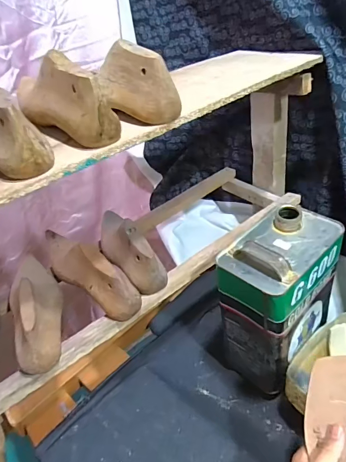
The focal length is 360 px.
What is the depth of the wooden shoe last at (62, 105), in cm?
42.3
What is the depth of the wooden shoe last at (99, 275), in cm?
54.8
